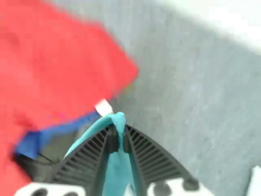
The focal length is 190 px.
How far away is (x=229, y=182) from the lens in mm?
279

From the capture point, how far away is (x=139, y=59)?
232mm

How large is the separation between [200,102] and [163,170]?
0.641 feet

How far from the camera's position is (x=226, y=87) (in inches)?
10.63

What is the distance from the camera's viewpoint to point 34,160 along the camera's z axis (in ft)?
0.685

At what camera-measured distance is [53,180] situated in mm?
80

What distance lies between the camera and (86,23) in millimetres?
217

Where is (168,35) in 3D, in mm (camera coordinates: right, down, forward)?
(53, -79, 240)

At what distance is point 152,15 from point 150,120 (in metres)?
0.133

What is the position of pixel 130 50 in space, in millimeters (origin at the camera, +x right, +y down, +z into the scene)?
(4, -57, 232)

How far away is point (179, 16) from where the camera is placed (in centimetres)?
24.4

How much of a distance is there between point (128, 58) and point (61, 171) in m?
0.170

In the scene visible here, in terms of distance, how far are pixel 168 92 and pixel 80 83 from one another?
11.3cm

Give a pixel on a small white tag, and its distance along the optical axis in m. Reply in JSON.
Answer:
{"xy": [104, 107], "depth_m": 0.222}

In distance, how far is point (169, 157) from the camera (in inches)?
3.68
